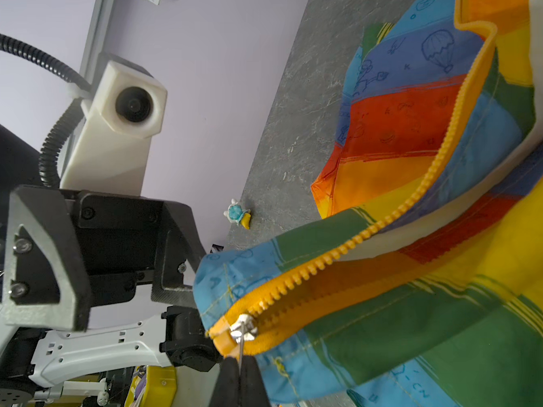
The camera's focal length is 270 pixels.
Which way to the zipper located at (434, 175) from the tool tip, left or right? right
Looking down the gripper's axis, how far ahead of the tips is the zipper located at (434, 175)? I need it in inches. 2.3
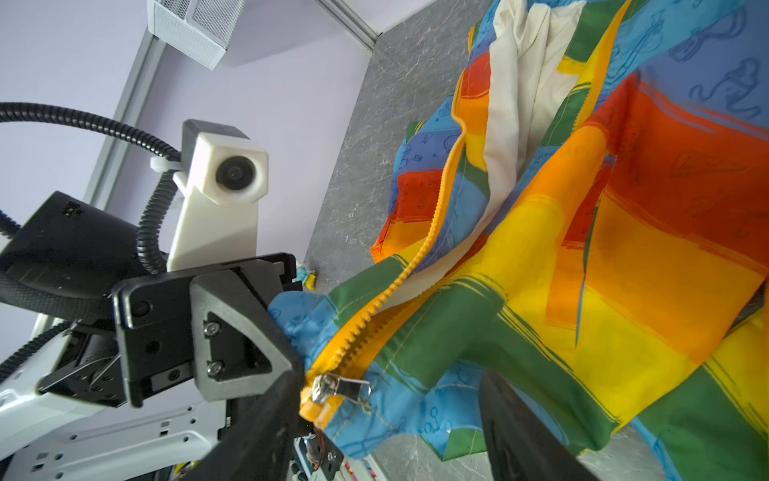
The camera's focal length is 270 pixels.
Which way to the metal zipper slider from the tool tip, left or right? left
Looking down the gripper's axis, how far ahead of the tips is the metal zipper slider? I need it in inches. 0.4
